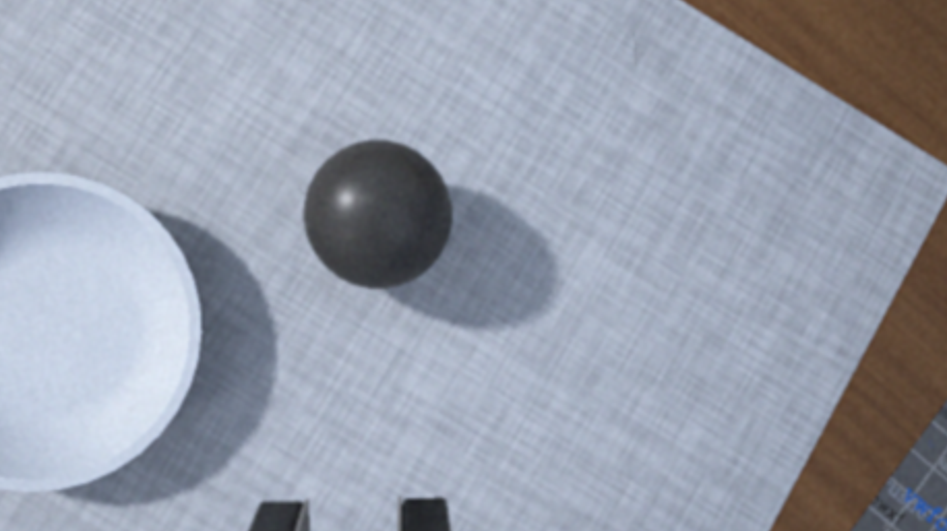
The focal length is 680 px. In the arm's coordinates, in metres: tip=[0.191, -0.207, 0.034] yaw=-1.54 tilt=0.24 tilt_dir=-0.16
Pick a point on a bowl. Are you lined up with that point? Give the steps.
Bowl: pixel (36, 331)
Spot straight below the gripper: (361, 452)
Error right in the picture ≈ -0.090 m
Error up in the picture ≈ 0.037 m
Picture right, in the arm's axes = (cos(yaw), sin(yaw)) = (cos(-1.54), sin(-1.54)) = (0.031, -1.000)
Picture up, in the arm's axes = (-sin(yaw), cos(yaw)) = (1.000, 0.031)
Move = error right · picture right + error up · picture up = -0.090 · (0.031, -1.000) + 0.037 · (1.000, 0.031) = (0.034, 0.091) m
New position = tip + move = (0.191, -0.207) + (0.034, 0.091) = (0.225, -0.116) m
Distance to move = √(0.034² + 0.091²) = 0.097 m
Lined up (within 0.02 m)? 0.097 ≥ 0.02, so no
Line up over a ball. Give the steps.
Ball: pixel (377, 213)
Spot straight below the gripper: (361, 452)
Error right in the picture ≈ 0.006 m
Error up in the picture ≈ 0.064 m
Picture right, in the arm's axes = (cos(yaw), sin(yaw)) = (cos(-1.54), sin(-1.54)) = (0.031, -1.000)
Picture up, in the arm's axes = (-sin(yaw), cos(yaw)) = (1.000, 0.031)
Move = error right · picture right + error up · picture up = 0.006 · (0.031, -1.000) + 0.064 · (1.000, 0.031) = (0.064, -0.004) m
New position = tip + move = (0.191, -0.207) + (0.064, -0.004) = (0.255, -0.211) m
Distance to move = √(0.064² + (-0.004)²) = 0.064 m
Lined up to begin with (within 0.02 m)? 0.064 ≥ 0.02, so no
